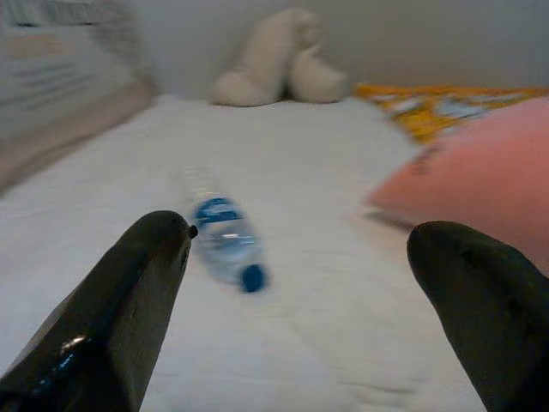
Please tell me the depth of the point at (262,293) as seen from the camera. A rough figure will do.
Answer: About 338mm
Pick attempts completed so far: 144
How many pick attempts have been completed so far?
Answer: 144 pick attempts
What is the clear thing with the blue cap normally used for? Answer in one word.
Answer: Drinking
What's the 3D distance the point at (242,253) to the point at (488,193)? A rough figure will do.
Answer: About 256mm
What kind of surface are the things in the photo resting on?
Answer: They are resting on a soft white surface that looks like a bed sheet.
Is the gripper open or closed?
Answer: The gripper is open.
What is the Euclidean distance between the point at (198,197) and the bottle at (225,243)? A rough figure will do.
Answer: About 155mm
